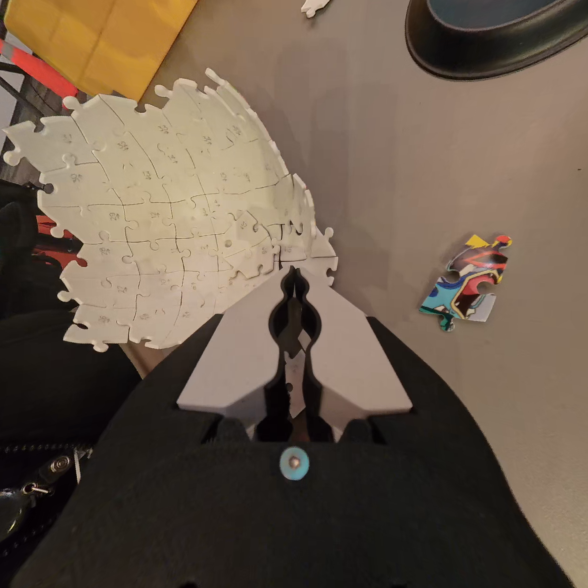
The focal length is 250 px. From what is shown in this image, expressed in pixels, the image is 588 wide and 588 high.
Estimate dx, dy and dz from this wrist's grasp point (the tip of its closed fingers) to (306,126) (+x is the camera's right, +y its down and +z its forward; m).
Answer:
(0.007, -0.095, 0.010)

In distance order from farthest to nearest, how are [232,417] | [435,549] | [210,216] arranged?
[210,216] → [232,417] → [435,549]

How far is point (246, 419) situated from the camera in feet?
0.224

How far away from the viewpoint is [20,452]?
0.162 m

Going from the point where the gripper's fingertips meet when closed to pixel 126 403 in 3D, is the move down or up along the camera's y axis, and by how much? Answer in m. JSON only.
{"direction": "down", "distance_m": 0.043}

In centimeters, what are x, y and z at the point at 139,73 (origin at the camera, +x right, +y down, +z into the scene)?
(-16.7, -23.8, 26.6)

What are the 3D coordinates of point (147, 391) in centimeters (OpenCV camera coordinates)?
(-4.0, 2.7, 6.7)

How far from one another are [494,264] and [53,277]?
64.5cm

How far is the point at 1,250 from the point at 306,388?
1.308ft

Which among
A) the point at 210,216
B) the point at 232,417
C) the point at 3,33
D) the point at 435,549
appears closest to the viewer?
the point at 435,549

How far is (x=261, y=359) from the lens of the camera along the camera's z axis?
7.7 cm

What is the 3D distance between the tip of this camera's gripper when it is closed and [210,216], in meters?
0.063

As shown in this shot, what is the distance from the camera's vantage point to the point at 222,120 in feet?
0.386

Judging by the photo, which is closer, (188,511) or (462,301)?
(188,511)

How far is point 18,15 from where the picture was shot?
19.8 centimetres

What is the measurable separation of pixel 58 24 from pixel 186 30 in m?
0.105

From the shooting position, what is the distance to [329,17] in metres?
0.158

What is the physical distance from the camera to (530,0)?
0.315 feet

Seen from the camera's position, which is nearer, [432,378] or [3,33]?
[432,378]

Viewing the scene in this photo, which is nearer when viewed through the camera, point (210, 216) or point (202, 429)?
point (202, 429)

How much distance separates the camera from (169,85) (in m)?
0.254

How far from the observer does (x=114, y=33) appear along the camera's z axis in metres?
0.231

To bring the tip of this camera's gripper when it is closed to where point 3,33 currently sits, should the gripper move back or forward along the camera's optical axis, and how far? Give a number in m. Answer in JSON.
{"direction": "forward", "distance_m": 1.504}

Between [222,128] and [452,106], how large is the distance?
0.367 ft

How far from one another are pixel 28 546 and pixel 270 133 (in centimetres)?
30.1

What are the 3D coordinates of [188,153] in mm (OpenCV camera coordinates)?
(-58, -76, 134)

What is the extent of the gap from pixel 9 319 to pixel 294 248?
27.6 cm
